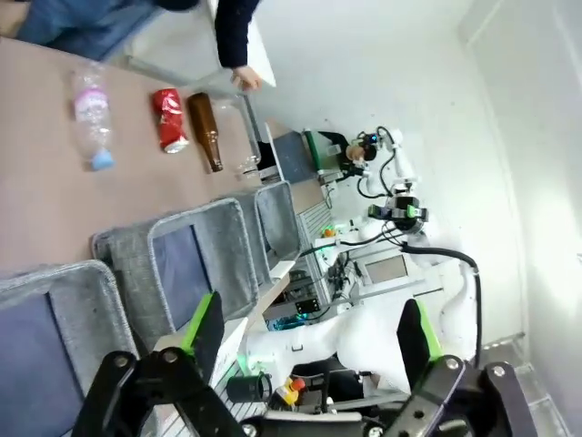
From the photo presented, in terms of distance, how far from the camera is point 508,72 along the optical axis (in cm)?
217.9

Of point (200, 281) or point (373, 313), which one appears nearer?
point (200, 281)

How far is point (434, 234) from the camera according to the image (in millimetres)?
860

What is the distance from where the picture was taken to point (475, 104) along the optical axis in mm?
2836

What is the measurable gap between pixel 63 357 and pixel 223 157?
0.649 meters

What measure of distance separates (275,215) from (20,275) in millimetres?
747

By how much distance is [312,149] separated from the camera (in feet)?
6.462

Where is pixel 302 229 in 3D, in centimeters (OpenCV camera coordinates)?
(7.1, 4.0, 203.9)

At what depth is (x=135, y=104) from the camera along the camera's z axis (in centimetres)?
55.1

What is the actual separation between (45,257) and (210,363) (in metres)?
0.336

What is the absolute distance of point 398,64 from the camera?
9.797ft

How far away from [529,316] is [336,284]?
2.563 meters

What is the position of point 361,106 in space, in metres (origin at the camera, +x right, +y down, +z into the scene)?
(0.735, -1.210, 3.241)

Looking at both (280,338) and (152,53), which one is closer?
(280,338)

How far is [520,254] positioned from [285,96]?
3.119 metres

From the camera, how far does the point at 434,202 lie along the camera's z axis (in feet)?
10.527

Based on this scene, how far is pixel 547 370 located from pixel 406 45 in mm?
3788

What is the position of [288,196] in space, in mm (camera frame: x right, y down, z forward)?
(-6, -79, 964)

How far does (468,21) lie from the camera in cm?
241.3

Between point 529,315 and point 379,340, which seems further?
point 529,315

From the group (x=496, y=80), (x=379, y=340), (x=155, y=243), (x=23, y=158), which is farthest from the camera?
(x=496, y=80)

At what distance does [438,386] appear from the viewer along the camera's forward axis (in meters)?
0.084

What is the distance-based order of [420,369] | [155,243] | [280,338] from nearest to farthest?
[420,369] → [155,243] → [280,338]
